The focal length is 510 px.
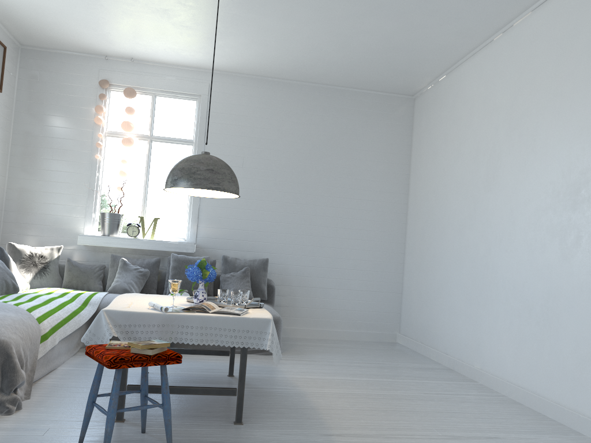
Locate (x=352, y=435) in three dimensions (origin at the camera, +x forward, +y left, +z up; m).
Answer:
(3.37, -0.37, -1.35)

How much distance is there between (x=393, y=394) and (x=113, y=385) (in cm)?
264

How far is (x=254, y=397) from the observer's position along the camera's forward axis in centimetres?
408

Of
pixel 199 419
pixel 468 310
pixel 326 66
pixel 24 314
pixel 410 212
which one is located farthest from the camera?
pixel 410 212

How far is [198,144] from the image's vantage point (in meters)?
7.16

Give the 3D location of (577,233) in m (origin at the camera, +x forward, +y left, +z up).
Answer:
(4.04, -2.22, -0.02)

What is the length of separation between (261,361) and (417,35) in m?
3.95

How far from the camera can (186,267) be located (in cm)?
404

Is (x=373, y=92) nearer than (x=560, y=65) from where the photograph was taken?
No

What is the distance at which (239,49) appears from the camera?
6408 mm

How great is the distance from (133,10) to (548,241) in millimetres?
4802

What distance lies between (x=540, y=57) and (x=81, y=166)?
564cm

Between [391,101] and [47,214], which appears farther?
[391,101]

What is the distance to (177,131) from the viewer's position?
7.20 m

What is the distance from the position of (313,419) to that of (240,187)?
13.8ft

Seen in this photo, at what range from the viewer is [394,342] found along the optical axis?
24.6ft

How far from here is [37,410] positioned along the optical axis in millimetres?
3390

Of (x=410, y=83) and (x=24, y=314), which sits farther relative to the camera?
(x=410, y=83)

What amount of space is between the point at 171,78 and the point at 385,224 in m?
3.72

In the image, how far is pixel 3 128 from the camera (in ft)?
21.4

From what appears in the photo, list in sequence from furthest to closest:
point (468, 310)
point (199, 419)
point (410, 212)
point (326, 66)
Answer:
point (410, 212)
point (326, 66)
point (468, 310)
point (199, 419)

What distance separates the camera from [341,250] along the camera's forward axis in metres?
7.46

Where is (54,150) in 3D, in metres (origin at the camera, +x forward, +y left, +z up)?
(6.86, 3.23, 1.07)
